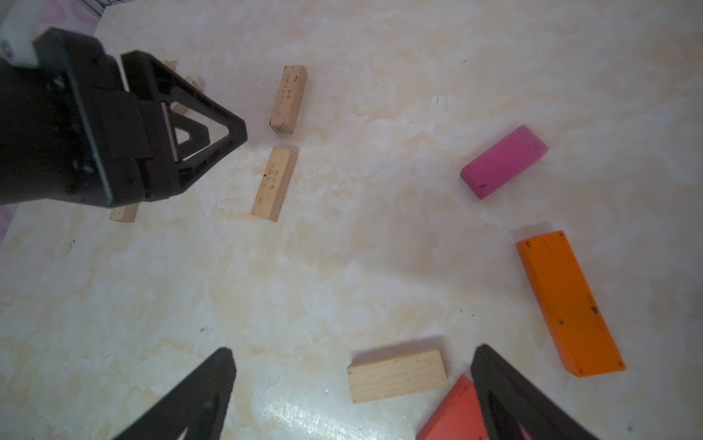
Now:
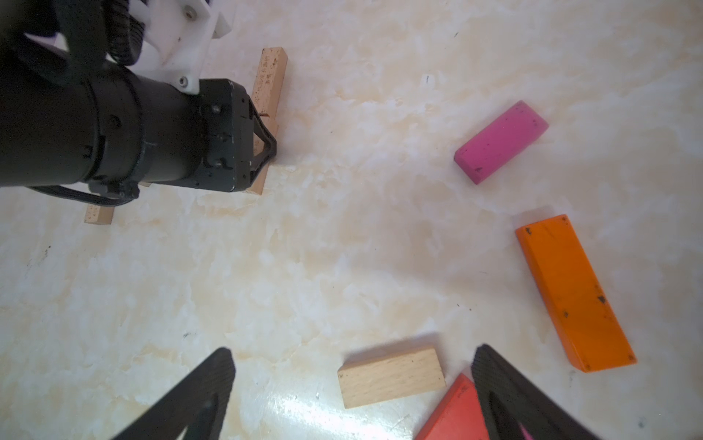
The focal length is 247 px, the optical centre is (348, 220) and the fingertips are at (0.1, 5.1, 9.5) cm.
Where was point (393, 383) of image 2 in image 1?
[399, 381]
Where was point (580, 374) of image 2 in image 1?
[574, 379]
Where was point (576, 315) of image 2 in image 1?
[571, 324]
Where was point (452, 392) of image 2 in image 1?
[454, 392]
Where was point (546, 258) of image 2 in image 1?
[544, 270]
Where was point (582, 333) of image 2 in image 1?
[576, 341]
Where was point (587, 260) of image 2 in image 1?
[581, 273]
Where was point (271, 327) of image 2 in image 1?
[284, 325]
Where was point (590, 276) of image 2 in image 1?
[584, 288]
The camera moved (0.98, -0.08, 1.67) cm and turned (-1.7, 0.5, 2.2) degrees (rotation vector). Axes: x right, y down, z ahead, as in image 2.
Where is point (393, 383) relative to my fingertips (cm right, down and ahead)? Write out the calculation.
Match in image 1: (399, 381)
Lens distortion: small
Corrected for the turn = (399, 381) rotated by (1.7, -0.5, -2.2) degrees = (402, 368)
Parallax in y = 368 - 383 = -15 px
Pixels from centre = 368 - 220 = 148 px
Depth = (focal length * move down - pixels from centre * move ahead) / parallax = (247 * (-0.08) - 148 * 1.67) / (-15) = (-19.76 - 247.16) / (-15) = -266.92 / (-15) = 17.8 cm
Right of the camera ~ 3.2 cm
Down from the camera ~ 10.9 cm
From the fingertips = (right, down, depth) - fingertips = (3.2, 10.9, 17.8) - (0.1, 5.1, 9.5) = (3.1, 5.8, 8.3) cm
Between the fingers? no
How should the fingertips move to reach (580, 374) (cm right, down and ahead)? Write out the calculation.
Match in image 1: (574, 379)
Lens distortion: small
Corrected for the turn = (574, 379) rotated by (1.7, -0.5, -2.2) degrees = (572, 359)
Parallax in y = 359 - 374 = -15 px
Pixels from centre = 359 - 220 = 139 px
Depth = (focal length * move down - pixels from centre * move ahead) / parallax = (247 * (-0.08) - 139 * 1.67) / (-15) = (-19.76 - 232.13) / (-15) = -251.89 / (-15) = 16.8 cm
Right of the camera ~ 15.9 cm
Down from the camera ~ 9.8 cm
From the fingertips = (right, down, depth) - fingertips = (15.9, 9.8, 16.8) - (0.1, 5.1, 9.5) = (15.8, 4.7, 7.3) cm
Between the fingers? no
